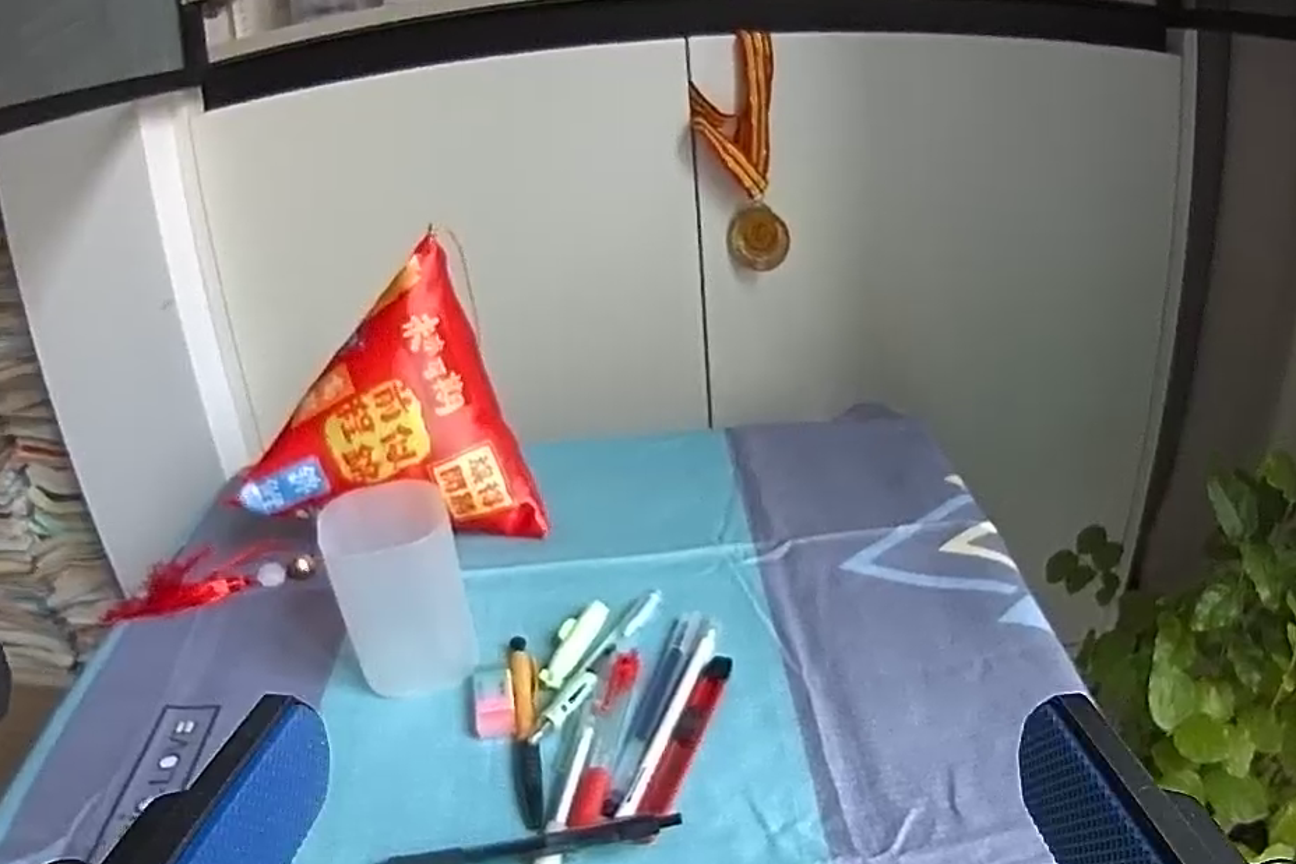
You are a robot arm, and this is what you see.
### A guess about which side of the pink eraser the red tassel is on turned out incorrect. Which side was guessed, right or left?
right

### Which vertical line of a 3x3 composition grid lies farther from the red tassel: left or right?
right

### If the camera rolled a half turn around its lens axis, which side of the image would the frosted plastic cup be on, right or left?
right

